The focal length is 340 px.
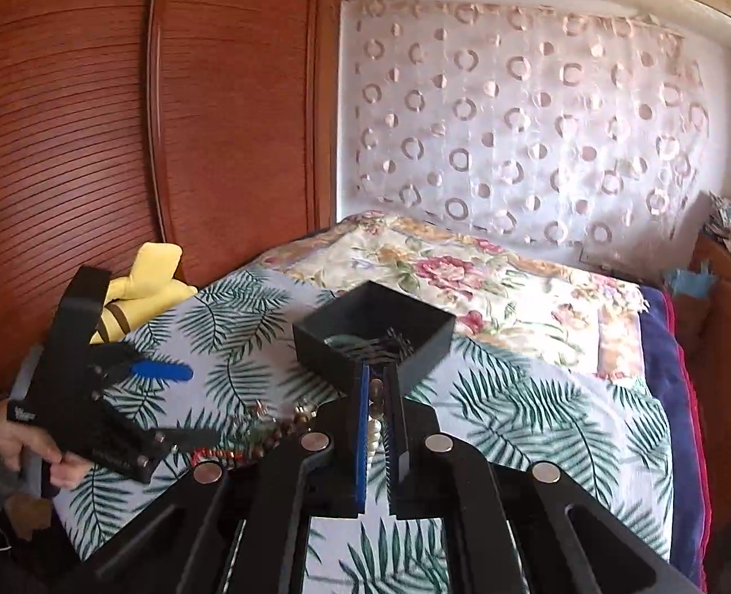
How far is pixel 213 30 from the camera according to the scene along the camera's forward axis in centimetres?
74.8

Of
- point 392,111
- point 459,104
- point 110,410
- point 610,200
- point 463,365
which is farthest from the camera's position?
point 392,111

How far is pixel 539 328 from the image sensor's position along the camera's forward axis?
2.993 feet

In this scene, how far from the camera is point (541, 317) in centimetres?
96.3

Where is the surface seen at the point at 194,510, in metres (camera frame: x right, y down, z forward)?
(-0.037, 0.046, 0.057)

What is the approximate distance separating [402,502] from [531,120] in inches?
82.21

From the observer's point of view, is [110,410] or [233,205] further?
[233,205]

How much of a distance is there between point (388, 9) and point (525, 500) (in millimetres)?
2496

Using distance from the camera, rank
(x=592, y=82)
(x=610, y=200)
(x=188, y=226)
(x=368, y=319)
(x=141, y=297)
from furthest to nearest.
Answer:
(x=610, y=200) → (x=592, y=82) → (x=188, y=226) → (x=141, y=297) → (x=368, y=319)

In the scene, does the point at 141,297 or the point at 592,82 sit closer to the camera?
the point at 141,297

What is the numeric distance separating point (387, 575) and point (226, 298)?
443 millimetres

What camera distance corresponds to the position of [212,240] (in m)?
1.069

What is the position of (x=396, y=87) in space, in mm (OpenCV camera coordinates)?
(193, -1345, 1915)

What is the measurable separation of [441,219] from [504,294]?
1.214 meters

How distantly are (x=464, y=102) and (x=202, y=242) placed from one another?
65.34 inches

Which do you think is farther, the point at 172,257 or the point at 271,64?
the point at 271,64

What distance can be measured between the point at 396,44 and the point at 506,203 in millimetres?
1255

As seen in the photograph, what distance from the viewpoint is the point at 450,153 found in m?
1.961

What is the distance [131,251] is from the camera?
843 millimetres

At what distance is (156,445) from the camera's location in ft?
0.578

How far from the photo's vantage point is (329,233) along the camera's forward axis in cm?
140.5

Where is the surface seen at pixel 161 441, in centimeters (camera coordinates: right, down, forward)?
(-13.4, 9.5, 18.2)

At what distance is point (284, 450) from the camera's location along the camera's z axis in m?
0.077
